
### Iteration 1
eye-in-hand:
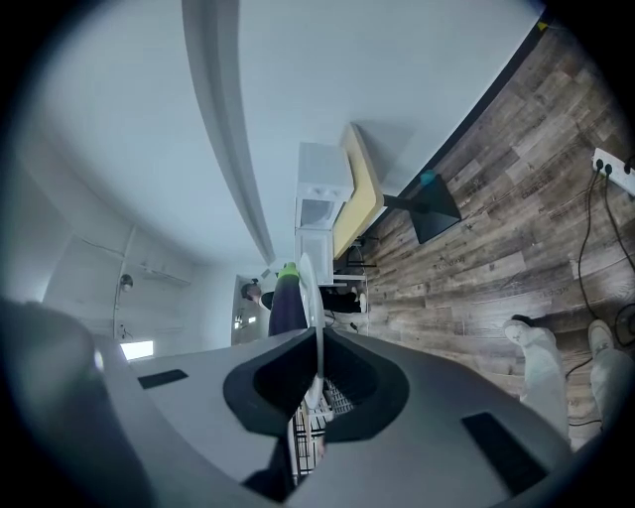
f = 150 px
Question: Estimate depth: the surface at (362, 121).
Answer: approx. 66.4 cm


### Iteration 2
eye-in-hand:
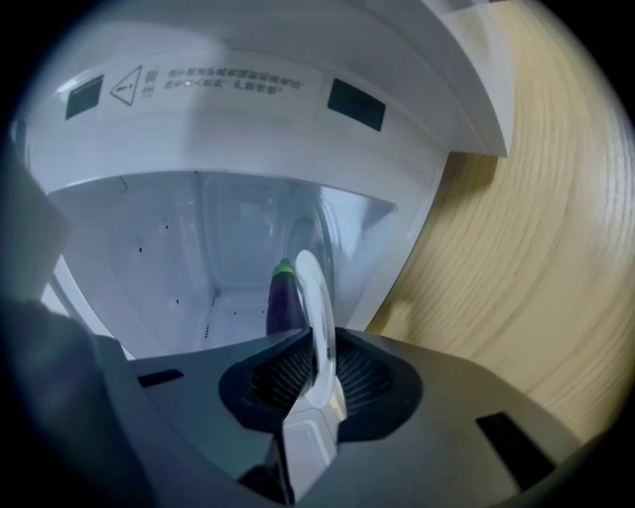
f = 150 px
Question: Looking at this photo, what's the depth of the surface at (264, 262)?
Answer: approx. 34.2 cm

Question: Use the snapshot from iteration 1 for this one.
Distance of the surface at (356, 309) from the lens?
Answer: approx. 201.1 cm

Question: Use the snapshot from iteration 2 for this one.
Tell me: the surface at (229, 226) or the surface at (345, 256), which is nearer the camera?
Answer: the surface at (345, 256)

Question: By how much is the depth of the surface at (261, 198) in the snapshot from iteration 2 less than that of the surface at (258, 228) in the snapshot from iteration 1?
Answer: 161.2 cm

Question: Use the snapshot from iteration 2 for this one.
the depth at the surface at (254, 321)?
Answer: approx. 29.6 cm

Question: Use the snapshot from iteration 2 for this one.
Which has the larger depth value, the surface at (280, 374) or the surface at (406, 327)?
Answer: the surface at (406, 327)

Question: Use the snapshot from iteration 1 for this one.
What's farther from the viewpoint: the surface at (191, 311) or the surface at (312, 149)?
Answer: the surface at (191, 311)

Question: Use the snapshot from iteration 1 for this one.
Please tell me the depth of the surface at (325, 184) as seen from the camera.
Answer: approx. 57.5 cm

